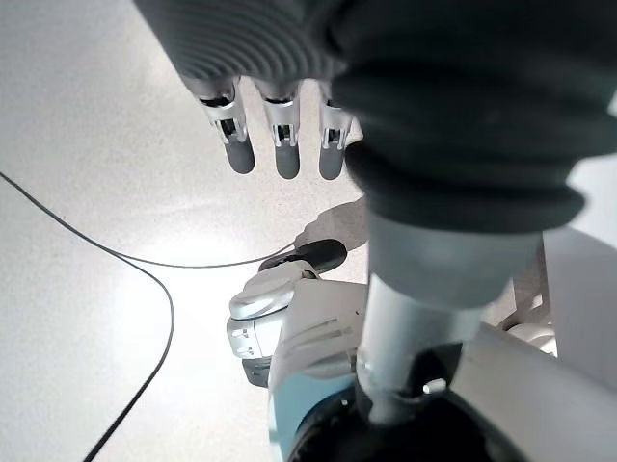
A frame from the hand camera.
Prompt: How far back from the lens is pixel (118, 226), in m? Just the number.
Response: 0.638

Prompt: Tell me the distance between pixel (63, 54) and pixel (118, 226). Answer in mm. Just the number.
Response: 367

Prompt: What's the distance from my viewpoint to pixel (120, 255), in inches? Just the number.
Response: 25.2

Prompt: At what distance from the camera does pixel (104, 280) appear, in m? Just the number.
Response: 0.636

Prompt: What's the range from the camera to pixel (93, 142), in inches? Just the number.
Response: 24.8

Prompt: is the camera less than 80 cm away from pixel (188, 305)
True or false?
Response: True.

